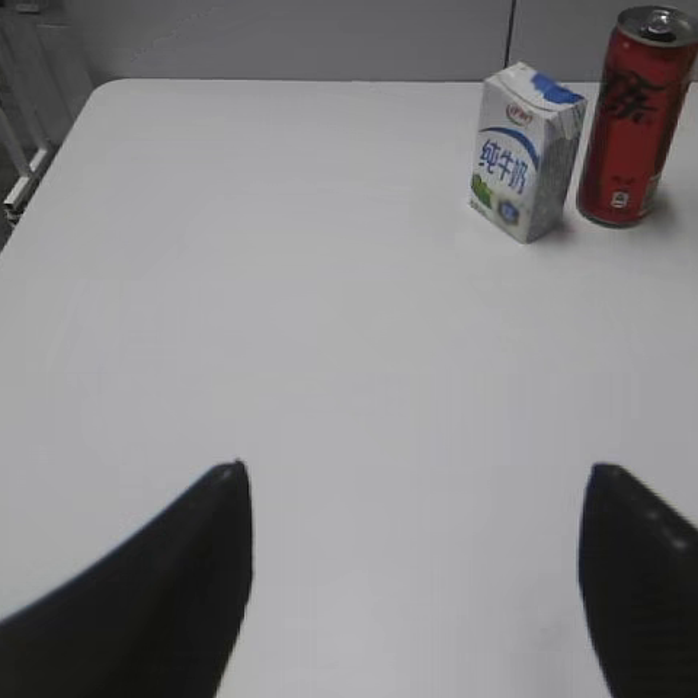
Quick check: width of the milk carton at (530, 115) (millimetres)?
68 millimetres
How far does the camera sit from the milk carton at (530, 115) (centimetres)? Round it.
44 centimetres
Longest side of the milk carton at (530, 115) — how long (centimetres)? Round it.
11 centimetres
